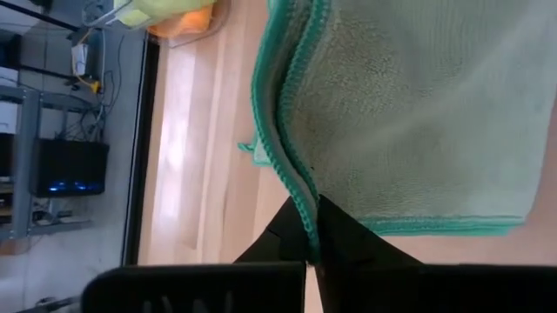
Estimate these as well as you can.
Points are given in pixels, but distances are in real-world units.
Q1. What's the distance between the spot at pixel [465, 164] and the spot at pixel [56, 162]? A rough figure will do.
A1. 294 cm

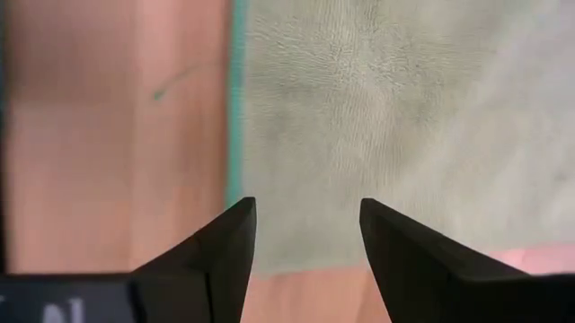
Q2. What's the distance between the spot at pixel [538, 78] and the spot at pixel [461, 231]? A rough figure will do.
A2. 11 cm

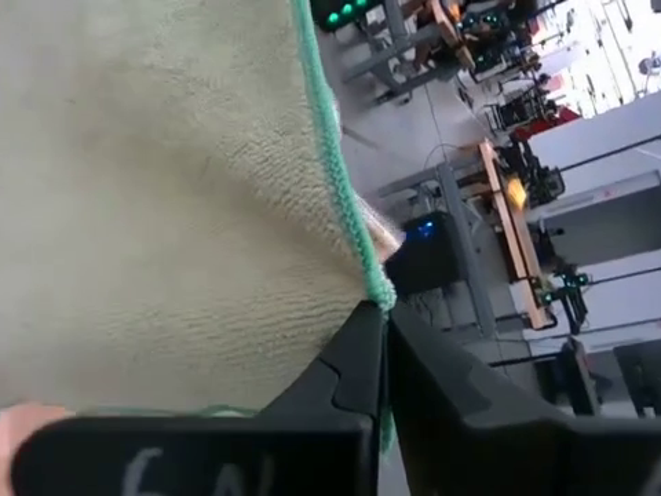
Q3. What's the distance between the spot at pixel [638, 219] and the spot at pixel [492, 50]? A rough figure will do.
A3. 202 cm

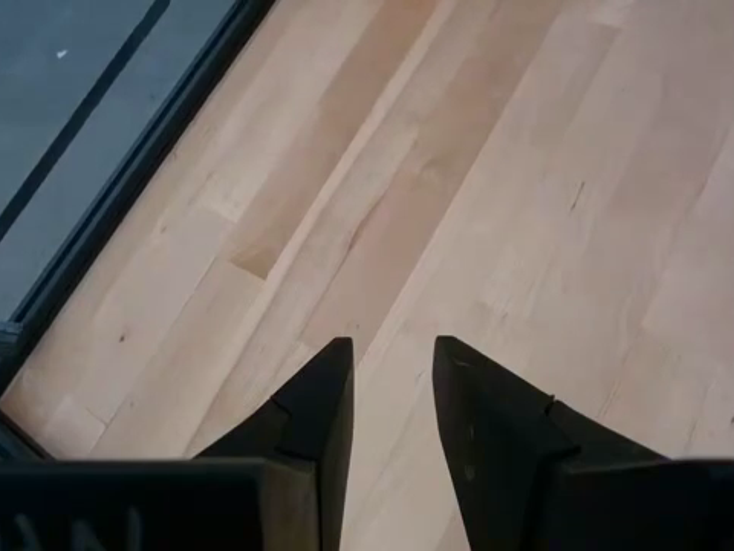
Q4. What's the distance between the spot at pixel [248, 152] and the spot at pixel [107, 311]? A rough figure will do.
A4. 17 cm

